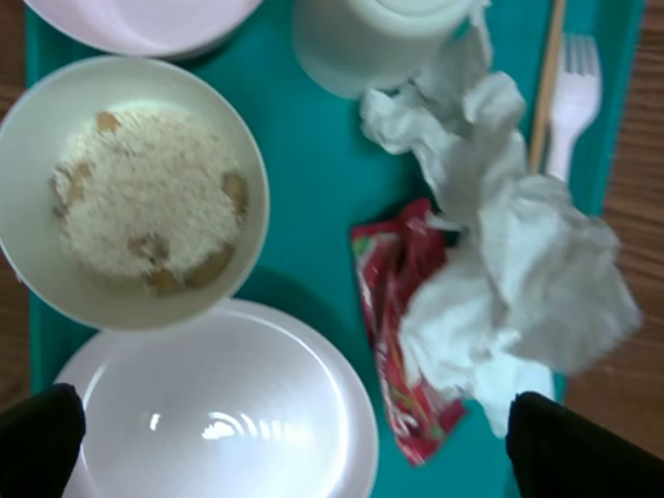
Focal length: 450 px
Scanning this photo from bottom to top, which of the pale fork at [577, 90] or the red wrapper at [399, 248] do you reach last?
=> the pale fork
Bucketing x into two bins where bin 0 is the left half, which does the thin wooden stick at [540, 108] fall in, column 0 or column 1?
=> column 1
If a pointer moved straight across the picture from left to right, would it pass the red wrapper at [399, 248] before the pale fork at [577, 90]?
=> yes
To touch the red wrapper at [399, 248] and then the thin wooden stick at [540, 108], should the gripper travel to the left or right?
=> right
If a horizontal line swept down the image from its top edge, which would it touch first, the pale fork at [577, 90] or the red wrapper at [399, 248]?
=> the pale fork
